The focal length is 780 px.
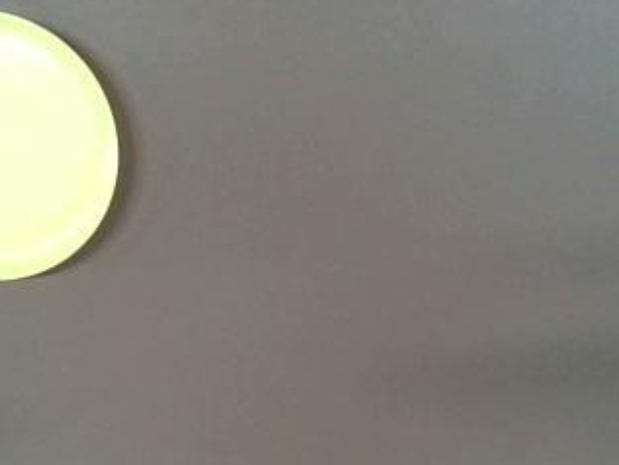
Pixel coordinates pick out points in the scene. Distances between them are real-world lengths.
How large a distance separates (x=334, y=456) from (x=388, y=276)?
0.488ft

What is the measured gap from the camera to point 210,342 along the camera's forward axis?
1.884 ft

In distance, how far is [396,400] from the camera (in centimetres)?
59.1

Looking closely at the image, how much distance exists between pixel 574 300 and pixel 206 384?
280 mm

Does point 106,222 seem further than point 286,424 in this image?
No

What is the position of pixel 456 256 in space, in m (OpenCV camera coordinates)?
(0.106, 0.018, 0.573)

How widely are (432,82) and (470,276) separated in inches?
5.58

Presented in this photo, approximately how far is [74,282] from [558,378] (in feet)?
1.216

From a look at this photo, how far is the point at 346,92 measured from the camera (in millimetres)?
548

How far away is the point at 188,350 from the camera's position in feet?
1.884

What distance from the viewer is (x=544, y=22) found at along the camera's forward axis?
0.548 meters

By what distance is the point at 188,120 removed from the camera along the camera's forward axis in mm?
545

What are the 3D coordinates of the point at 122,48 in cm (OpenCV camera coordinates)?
(-12.9, -12.6, 53.3)

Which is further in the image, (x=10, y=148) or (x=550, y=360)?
(x=550, y=360)

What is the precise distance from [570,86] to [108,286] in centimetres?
35.5

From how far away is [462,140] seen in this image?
559 millimetres

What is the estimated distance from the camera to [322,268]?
1.866 feet

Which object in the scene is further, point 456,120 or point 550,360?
point 550,360

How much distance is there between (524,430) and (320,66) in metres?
0.315

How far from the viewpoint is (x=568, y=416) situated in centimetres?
60.1

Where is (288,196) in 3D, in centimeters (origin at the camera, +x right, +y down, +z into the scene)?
(-1.6, -2.5, 55.8)
